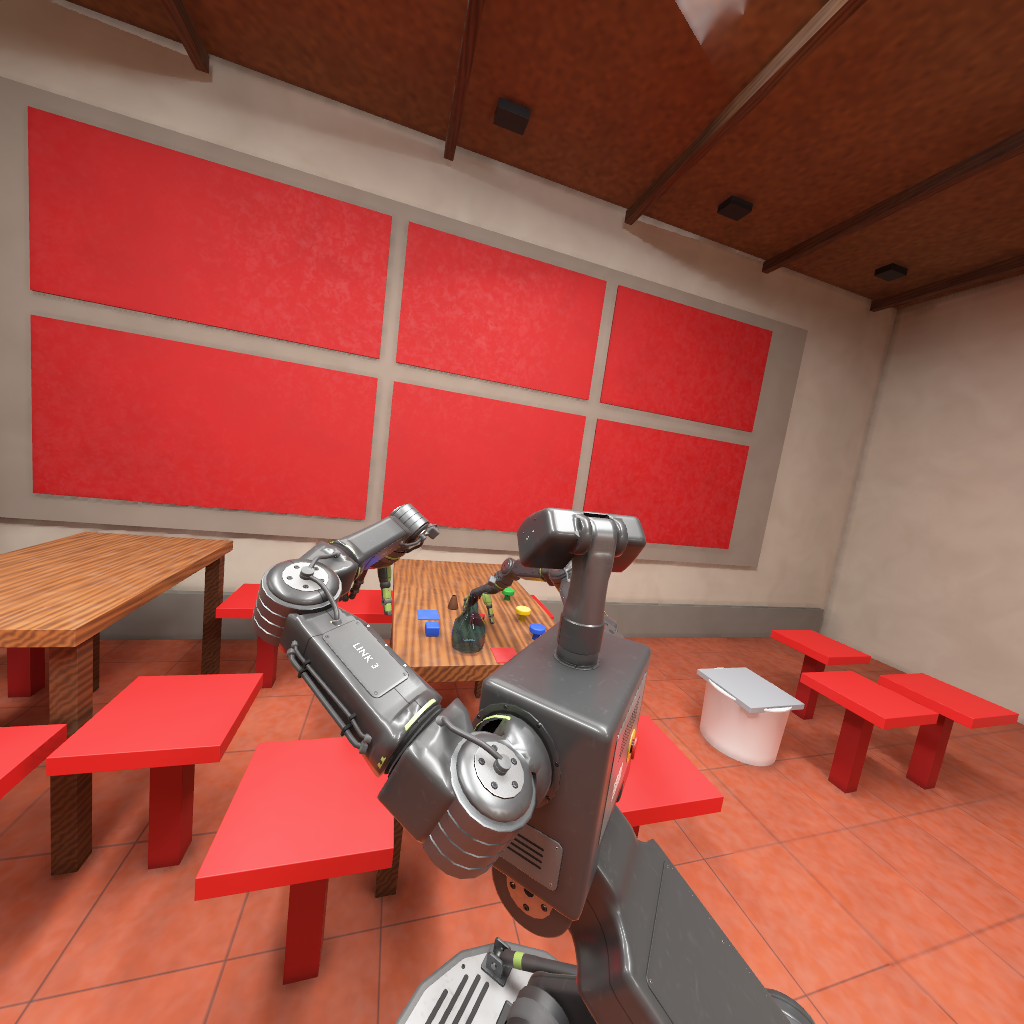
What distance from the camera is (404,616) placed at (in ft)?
4.518

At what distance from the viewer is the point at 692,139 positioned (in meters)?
2.226

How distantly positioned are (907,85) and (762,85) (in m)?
0.694

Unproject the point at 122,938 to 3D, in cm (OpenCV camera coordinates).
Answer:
(-101.2, 110.8, 101.8)

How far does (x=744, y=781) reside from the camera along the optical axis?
187.4cm

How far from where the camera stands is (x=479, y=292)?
261.3 cm

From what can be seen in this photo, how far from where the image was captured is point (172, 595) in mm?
2392

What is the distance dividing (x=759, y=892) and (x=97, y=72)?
15.335 feet

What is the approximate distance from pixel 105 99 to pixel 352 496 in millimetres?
2343

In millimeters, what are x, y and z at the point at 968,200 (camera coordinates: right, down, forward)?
(2786, -1901, 2390)

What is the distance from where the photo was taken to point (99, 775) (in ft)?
4.797

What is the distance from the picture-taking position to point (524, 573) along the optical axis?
4.045 feet

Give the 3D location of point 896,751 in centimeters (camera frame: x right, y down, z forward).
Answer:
(223.4, 139.2, 227.6)

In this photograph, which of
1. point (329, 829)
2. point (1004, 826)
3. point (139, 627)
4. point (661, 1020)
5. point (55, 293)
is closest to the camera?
point (661, 1020)

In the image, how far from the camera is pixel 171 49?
2057mm

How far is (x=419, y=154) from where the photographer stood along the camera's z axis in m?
2.446

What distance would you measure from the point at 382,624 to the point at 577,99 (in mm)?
3321

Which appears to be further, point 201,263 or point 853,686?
point 201,263

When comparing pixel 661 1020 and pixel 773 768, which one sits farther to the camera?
pixel 773 768

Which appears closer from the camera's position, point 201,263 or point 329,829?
point 329,829

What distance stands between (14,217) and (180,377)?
96.4cm

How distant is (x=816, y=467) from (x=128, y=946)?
5.039 m

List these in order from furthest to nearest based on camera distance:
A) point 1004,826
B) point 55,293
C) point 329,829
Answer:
point 55,293, point 1004,826, point 329,829
